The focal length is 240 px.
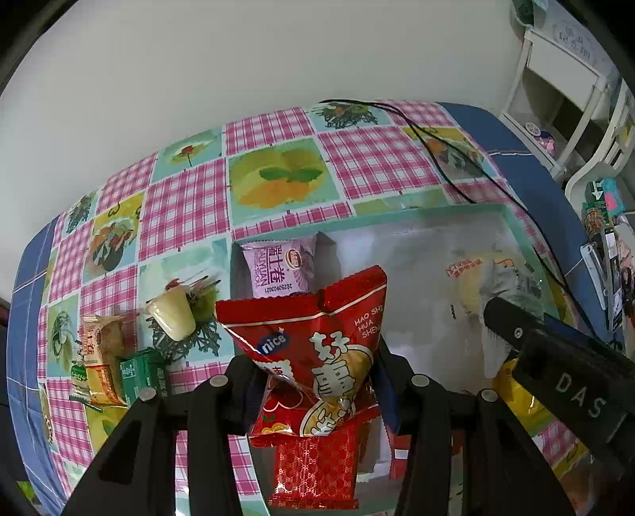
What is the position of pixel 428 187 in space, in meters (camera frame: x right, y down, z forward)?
(0.127, -0.096, 0.244)

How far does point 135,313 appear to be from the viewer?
0.655ft

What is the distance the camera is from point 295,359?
83 millimetres

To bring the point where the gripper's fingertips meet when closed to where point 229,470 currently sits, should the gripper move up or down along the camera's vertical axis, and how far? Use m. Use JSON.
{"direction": "down", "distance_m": 0.017}

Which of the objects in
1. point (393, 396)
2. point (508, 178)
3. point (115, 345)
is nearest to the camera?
point (393, 396)

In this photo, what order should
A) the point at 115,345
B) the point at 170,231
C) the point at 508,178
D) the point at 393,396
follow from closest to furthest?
the point at 393,396 < the point at 115,345 < the point at 170,231 < the point at 508,178

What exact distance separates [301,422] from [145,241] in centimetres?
26.1

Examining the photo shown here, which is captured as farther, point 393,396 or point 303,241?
point 303,241

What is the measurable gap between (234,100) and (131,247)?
0.25m

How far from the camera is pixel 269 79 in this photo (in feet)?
0.89

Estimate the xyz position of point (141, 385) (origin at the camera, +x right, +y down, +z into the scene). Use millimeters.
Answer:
(-145, 93, 148)

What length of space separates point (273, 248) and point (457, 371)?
18.0cm

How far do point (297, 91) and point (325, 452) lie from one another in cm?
43.1

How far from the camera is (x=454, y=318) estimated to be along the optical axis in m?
0.18

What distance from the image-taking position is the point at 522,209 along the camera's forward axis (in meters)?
0.23

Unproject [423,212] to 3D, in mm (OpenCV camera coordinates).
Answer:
(98, -55, 203)

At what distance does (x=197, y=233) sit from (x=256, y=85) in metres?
0.24

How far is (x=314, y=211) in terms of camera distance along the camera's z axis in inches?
9.25

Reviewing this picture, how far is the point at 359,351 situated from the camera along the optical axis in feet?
0.28

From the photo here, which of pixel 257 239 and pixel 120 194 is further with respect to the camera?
pixel 120 194

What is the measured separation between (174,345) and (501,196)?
1.345ft

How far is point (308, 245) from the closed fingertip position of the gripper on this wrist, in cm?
7.8

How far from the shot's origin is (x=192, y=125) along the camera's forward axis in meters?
0.29

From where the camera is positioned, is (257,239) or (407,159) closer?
(257,239)

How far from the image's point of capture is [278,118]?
301mm

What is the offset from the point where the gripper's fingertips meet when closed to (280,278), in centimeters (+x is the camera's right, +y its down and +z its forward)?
(-2.5, -3.1, 3.6)

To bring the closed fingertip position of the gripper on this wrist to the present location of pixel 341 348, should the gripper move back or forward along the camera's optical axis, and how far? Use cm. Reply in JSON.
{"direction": "back", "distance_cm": 4.6}
